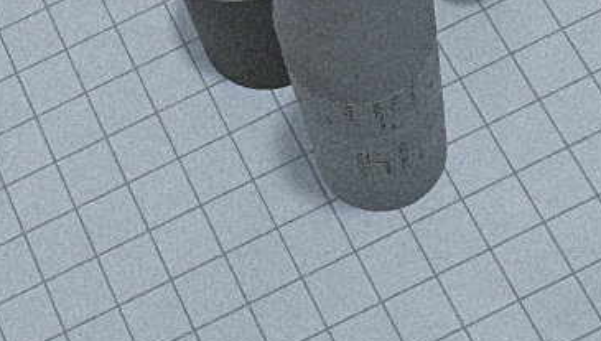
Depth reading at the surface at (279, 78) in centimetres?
67.6
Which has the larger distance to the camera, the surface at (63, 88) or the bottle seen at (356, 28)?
surface at (63, 88)
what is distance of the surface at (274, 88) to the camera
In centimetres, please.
68.4
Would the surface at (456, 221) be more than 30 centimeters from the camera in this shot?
Yes
